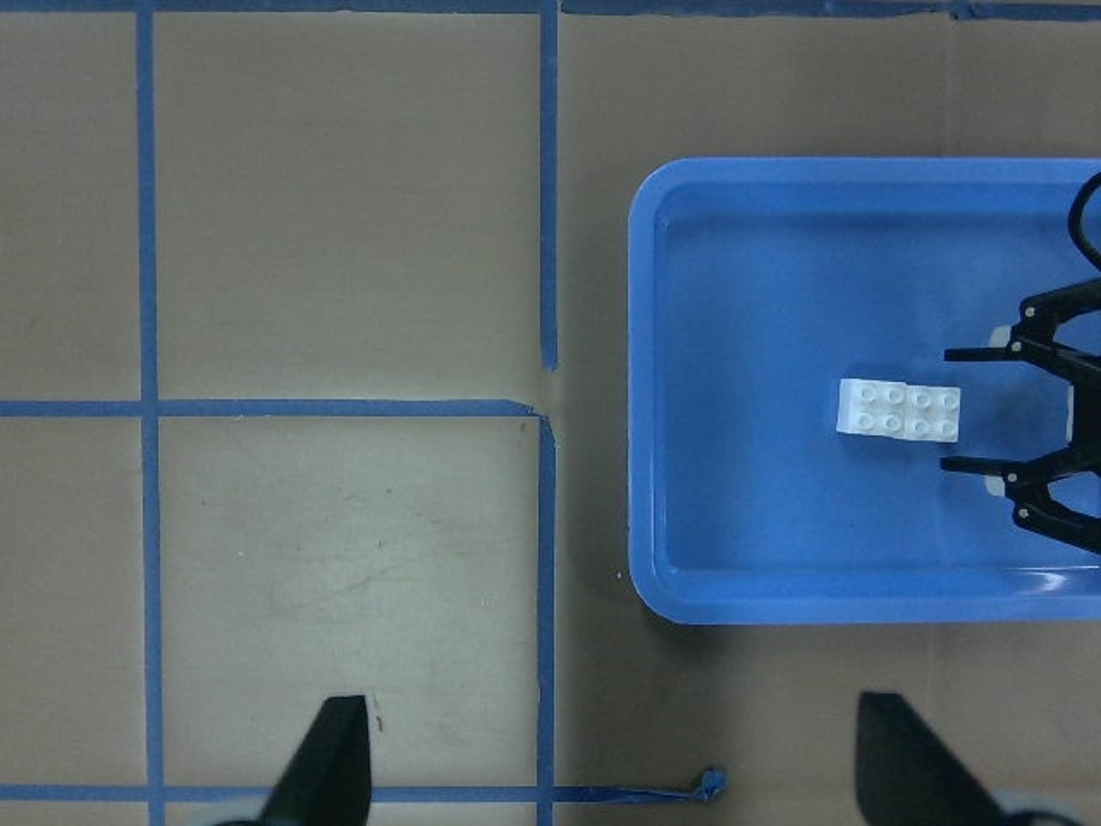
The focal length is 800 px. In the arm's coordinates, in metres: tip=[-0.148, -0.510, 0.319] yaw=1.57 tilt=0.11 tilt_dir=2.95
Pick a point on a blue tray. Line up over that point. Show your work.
Blue tray: at (788, 276)
Spot straight below the gripper: (569, 510)
Offset right in the picture ≈ 0.135 m
Offset up in the picture ≈ 0.140 m
Picture right, in the arm's axes = (cos(yaw), sin(yaw)) = (cos(1.57), sin(1.57)) = (0.001, 1.000)
Picture up, in the arm's axes = (-sin(yaw), cos(yaw)) = (-1.000, 0.001)
Move = offset right × picture right + offset up × picture up = 0.135 × (0.001, 1.000) + 0.140 × (-1.000, 0.001) = (-0.140, 0.135) m
Target = tip + move = (-0.148, -0.510) + (-0.140, 0.135) = (-0.288, -0.375) m
Distance to move = √((-0.140)² + 0.135²) = 0.194 m
Lined up before moving (within 0.02 m)? 0.194 ≥ 0.02, so no
